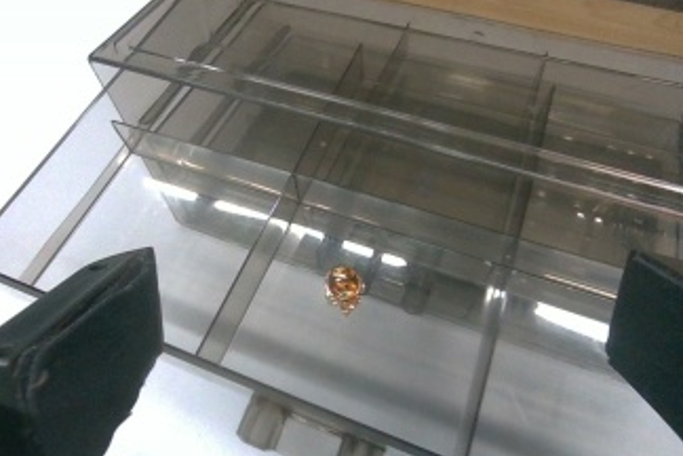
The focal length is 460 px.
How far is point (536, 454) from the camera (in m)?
0.18
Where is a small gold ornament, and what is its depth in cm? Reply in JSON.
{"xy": [344, 288], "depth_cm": 13.8}
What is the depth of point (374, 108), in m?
0.14
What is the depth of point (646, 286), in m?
0.08
